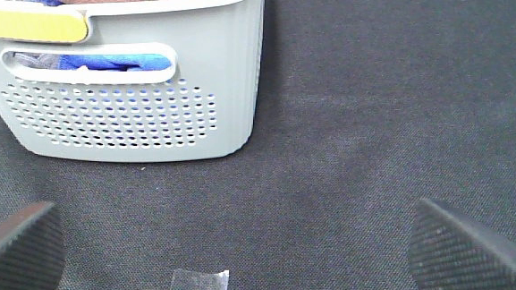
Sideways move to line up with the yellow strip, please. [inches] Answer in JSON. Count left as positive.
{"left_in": 5.2}
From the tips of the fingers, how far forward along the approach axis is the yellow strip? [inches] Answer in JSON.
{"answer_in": 7.2}
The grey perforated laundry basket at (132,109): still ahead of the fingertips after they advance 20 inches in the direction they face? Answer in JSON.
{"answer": false}
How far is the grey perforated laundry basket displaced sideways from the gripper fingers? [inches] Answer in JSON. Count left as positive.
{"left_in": 3.2}
